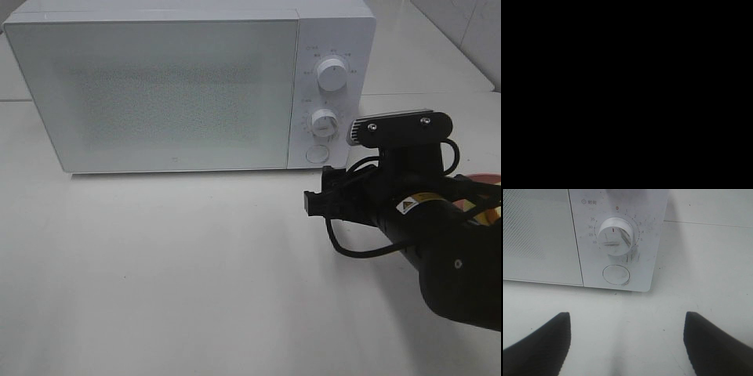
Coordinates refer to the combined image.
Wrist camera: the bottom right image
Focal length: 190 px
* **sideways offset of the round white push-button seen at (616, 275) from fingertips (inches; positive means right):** -0.5
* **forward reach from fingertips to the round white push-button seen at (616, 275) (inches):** 5.4
